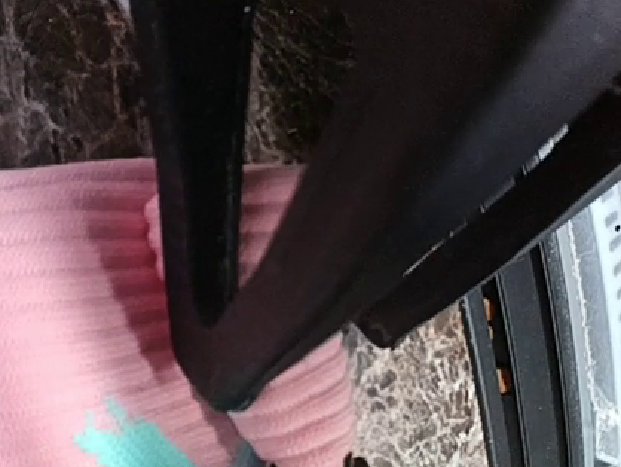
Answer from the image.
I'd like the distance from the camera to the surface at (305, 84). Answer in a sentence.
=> The camera is 11.4 cm from the surface at (305, 84).
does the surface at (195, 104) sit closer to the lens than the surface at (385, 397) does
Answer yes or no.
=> yes
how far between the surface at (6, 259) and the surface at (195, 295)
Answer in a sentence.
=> It comes to 3.1 cm.
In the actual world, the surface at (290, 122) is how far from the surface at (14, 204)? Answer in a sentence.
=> That's roughly 6.2 cm.
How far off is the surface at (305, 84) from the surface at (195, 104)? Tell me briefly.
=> Close to 5.5 cm.
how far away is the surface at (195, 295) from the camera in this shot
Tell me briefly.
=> Depth: 7.1 cm.
